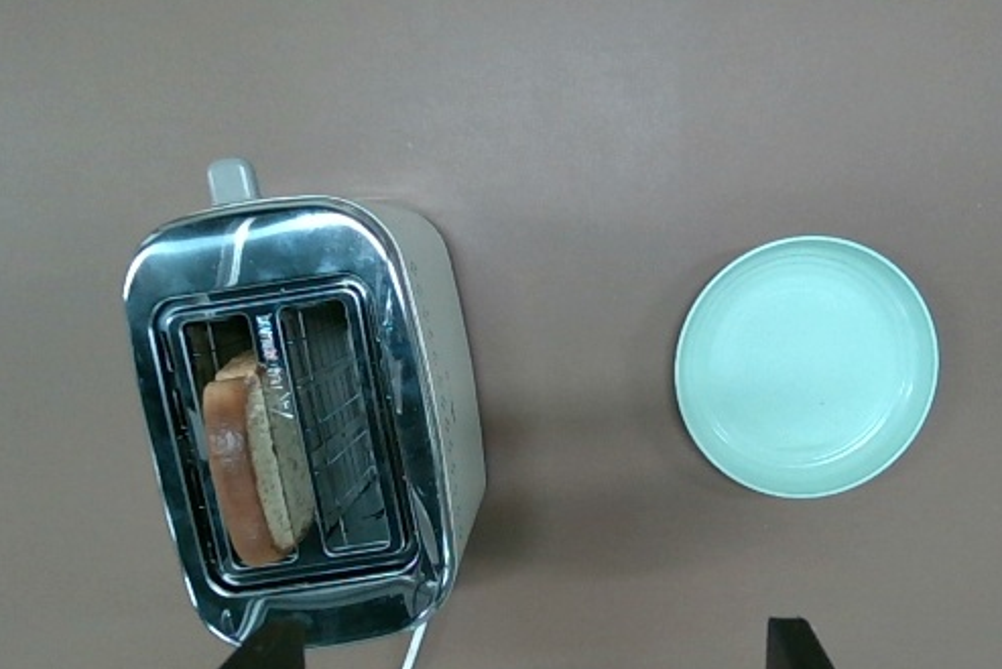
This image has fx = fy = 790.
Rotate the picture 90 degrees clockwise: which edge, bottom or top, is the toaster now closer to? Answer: top
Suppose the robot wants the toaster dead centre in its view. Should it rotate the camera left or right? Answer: left
